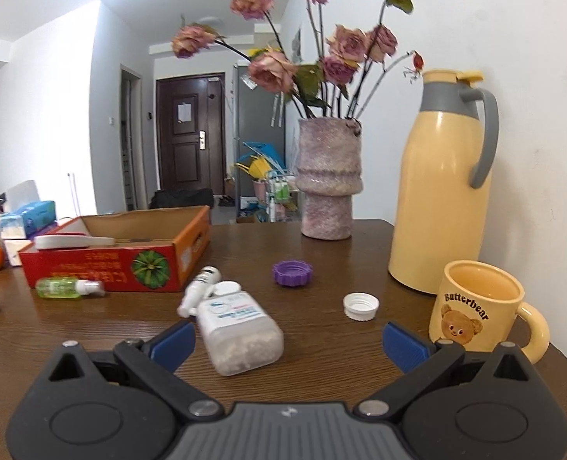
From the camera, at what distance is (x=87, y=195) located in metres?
2.417

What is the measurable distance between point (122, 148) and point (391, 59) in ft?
11.853

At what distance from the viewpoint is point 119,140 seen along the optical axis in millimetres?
3036

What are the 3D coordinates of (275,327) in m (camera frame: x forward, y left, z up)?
(0.242, 0.008, -0.085)

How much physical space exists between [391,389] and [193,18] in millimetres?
4228

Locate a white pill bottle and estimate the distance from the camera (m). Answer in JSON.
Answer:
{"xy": [237, 330], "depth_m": 0.234}

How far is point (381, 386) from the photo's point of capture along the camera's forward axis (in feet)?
0.709

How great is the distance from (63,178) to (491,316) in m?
3.279

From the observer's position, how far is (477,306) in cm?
21.1

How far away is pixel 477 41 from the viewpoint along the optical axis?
1.218 ft

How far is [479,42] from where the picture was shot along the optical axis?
0.367m

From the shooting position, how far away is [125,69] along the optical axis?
288.0cm

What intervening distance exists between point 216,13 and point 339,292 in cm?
394.3

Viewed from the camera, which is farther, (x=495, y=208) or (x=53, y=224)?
(x=53, y=224)

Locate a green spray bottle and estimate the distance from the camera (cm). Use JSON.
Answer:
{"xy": [66, 287], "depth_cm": 33.5}

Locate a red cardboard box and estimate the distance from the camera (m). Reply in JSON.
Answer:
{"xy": [106, 260], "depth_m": 0.354}

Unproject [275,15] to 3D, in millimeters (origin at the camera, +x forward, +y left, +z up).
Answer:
(2802, 109, 2626)

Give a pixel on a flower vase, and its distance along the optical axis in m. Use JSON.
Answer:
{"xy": [328, 177], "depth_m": 0.524}

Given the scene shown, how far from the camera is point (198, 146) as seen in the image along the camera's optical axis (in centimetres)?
454.7

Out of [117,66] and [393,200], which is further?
[117,66]

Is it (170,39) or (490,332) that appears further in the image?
(170,39)

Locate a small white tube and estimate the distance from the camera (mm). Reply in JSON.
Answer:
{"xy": [199, 291], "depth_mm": 336}
